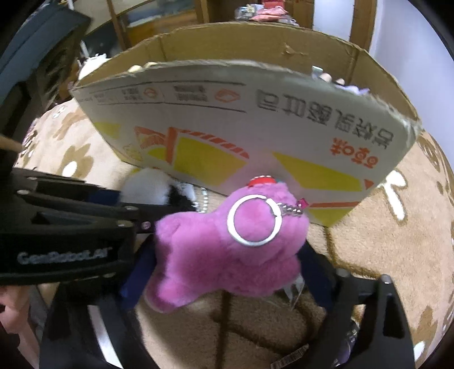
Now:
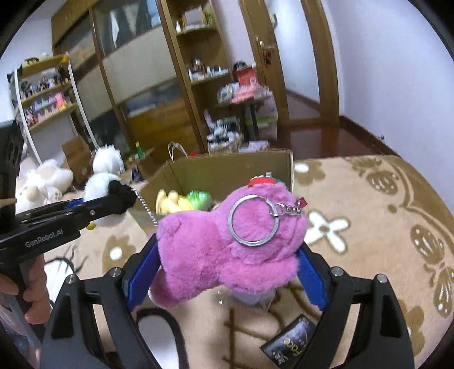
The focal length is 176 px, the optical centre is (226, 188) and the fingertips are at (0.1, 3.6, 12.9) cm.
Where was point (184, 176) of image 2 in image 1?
[176, 50]
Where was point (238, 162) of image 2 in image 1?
[271, 40]
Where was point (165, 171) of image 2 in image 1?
[149, 46]
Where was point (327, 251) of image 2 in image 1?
[385, 212]
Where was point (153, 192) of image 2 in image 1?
[121, 69]
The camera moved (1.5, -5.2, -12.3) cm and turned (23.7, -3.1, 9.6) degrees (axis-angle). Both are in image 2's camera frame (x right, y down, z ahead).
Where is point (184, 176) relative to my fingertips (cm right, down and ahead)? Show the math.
In image 1: (176, 50)
Lens distortion: too large to triangulate
Depth ≈ 35.6 cm
Right of the camera ≈ -8.8 cm
Down from the camera ≈ -2.4 cm
From the fingertips = (right, down, depth) − fingertips = (-8.8, -2.4, 35.6) − (0.1, 3.6, 12.9) = (-8.9, -6.0, 22.7) cm
Between the fingers? no
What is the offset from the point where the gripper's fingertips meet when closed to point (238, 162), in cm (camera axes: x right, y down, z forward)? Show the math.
In image 1: (271, 40)
Lens distortion: too large to triangulate
Depth ≈ 29.8 cm
Right of the camera = (x − centre x) × depth / focal length = (238 − 226) × 29.8 / 176 = 2.0 cm
Down from the camera = (y − centre y) × depth / focal length = (162 − 188) × 29.8 / 176 = -4.4 cm
From the fingertips = (right, down, depth) − fingertips = (2.0, -4.4, 29.8) − (0.1, 3.6, 12.9) = (1.9, -8.0, 16.9) cm
Between the fingers? no
